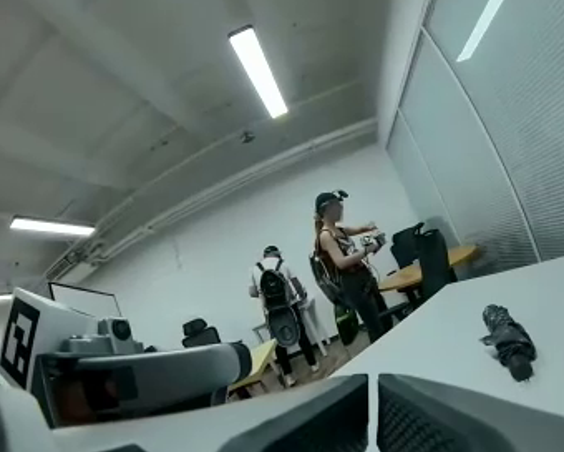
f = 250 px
* **depth reading for the umbrella at pixel (511, 339):** 11 inches
* **spatial distance pixel (480, 275) to the umbrella at pixel (511, 339):** 76 inches
* **pixel (551, 168)–pixel (463, 122) distance:** 28 inches
* **camera-to-pixel (466, 40) distance:** 37 inches
* **viewer distance to pixel (463, 122):** 50 inches
